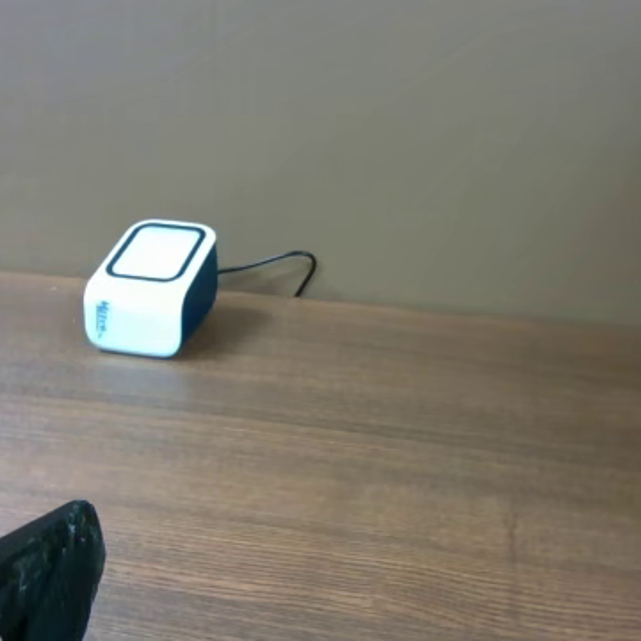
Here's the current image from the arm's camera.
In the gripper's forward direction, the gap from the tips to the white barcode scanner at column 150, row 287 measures 38.7 cm.
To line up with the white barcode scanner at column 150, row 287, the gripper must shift left.
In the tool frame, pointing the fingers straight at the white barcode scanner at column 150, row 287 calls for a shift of 20.0 cm left and 11.0 cm down.
